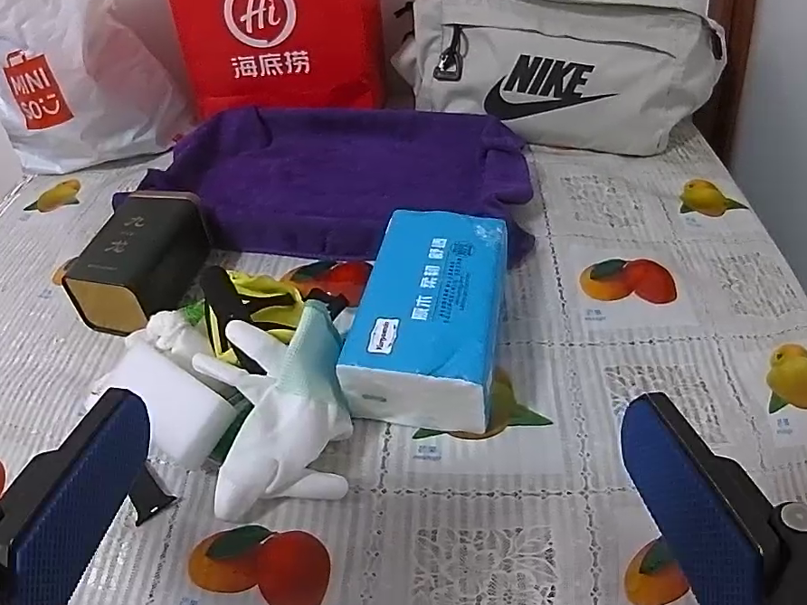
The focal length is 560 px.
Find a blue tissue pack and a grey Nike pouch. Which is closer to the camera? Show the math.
Blue tissue pack: pixel (417, 360), depth ≈ 31.7 cm
Grey Nike pouch: pixel (557, 53), depth ≈ 55.2 cm
Depths: 31.7 < 55.2
Answer: blue tissue pack
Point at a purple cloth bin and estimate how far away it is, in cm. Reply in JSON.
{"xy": [311, 184], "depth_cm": 57.1}
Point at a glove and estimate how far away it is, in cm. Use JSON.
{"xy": [301, 409], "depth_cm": 30.7}
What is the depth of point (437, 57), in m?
0.611
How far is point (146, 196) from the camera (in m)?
0.471
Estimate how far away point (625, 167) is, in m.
0.565
